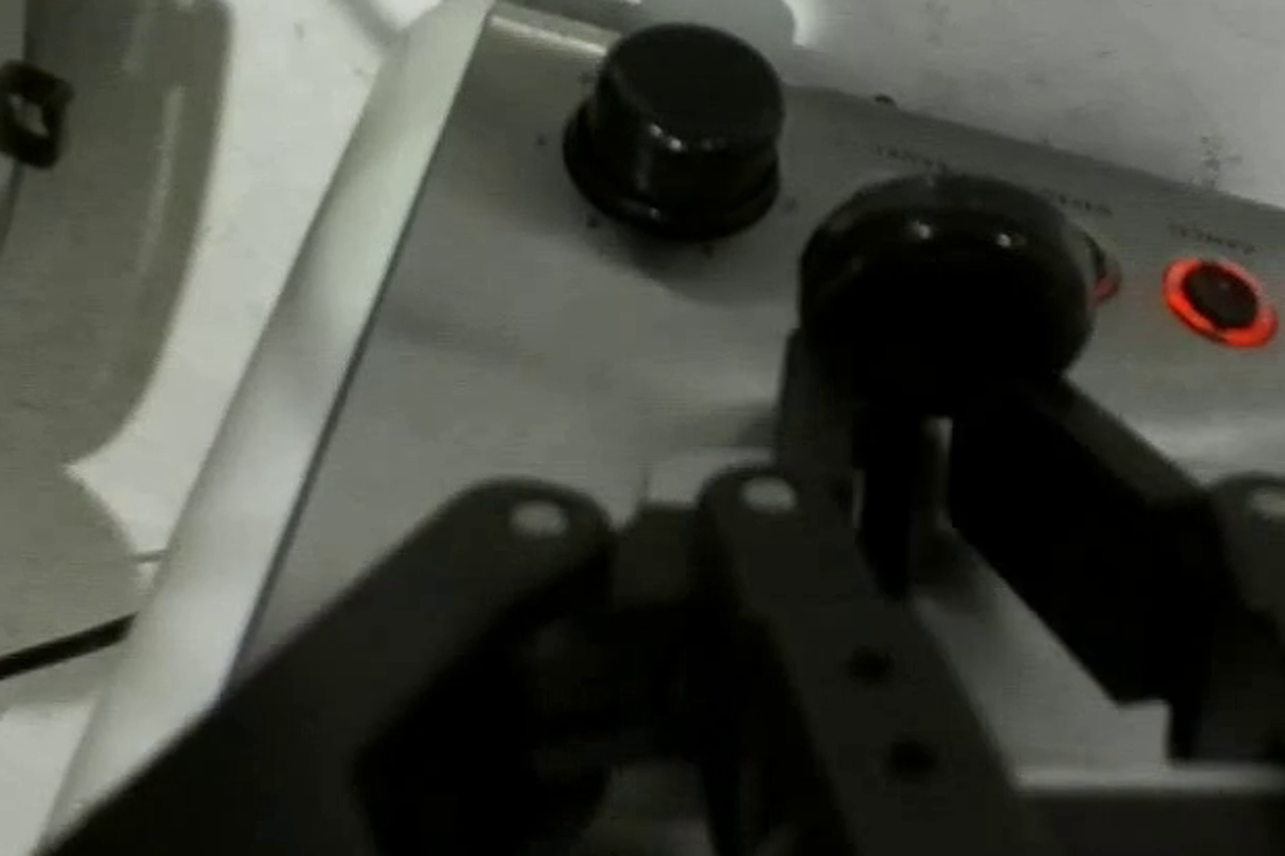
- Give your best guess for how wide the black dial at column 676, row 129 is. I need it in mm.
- 28 mm
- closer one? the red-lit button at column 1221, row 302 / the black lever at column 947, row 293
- the black lever
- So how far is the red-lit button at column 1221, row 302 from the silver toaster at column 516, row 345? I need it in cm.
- 9.9 cm
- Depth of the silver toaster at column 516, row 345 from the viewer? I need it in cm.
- 18.5 cm
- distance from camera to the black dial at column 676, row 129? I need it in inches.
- 7.6 in
